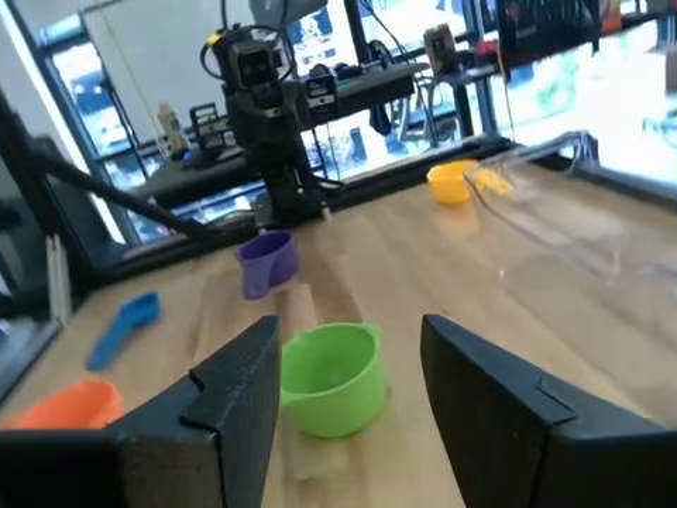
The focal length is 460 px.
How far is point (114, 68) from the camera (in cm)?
257.3
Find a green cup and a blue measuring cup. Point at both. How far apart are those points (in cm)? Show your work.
Green cup: at (334, 347), depth: about 35.8 cm
Blue measuring cup: at (140, 311), depth: about 58.7 cm
Offset in the image plane: about 24.0 cm
Depth offset = 58.7 - 35.8 = 22.9 cm
Straight-line distance = sqrt(offset in the image plane^2 + depth offset^2) = sqrt(24.0^2 + 22.9^2) = 33.2 cm
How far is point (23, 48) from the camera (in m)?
2.516
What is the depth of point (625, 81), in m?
2.566
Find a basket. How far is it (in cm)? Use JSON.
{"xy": [632, 275], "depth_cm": 37.6}
